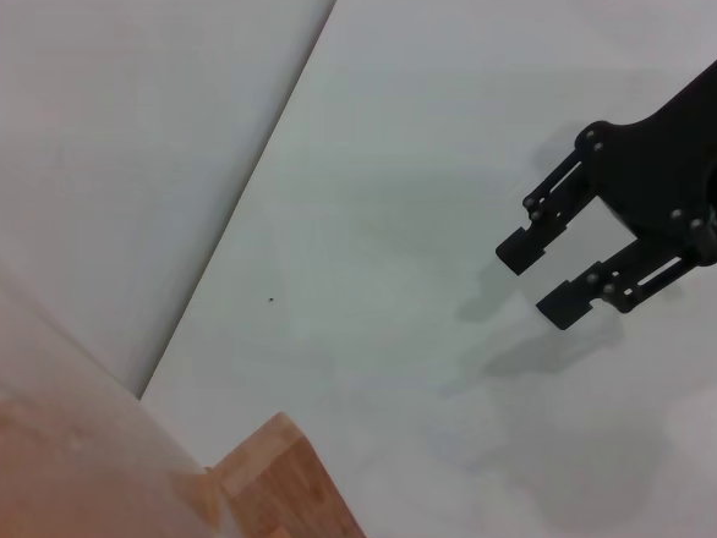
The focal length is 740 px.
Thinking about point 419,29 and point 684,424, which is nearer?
point 684,424

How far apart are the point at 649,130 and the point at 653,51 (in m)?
0.23

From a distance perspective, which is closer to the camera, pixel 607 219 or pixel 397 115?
pixel 607 219

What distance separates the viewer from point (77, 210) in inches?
15.82

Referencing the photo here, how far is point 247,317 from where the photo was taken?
0.47 metres

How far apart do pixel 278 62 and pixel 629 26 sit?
26.0 cm

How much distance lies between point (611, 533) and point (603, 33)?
359mm

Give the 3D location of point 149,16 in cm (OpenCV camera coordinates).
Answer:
(-12.4, -15.0, 44.6)

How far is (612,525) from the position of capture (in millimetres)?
349

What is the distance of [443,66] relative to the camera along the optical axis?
0.56m

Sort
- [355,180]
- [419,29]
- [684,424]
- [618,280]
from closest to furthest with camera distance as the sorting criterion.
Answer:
[618,280] → [684,424] → [355,180] → [419,29]

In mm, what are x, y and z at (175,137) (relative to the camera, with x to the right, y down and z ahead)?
(-117, -84, 476)

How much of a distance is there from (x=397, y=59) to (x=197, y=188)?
193 mm

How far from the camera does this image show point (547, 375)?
400mm

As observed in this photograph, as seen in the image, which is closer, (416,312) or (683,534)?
(683,534)

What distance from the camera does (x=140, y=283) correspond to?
0.45 metres

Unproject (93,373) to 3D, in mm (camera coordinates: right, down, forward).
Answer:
(-146, 58, 408)

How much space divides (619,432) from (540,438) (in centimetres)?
3.8

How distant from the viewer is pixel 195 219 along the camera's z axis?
500mm

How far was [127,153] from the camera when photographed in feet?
1.43

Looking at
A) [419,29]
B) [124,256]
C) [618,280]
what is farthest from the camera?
[419,29]

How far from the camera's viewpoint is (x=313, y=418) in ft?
1.36

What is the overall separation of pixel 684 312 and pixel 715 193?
111mm
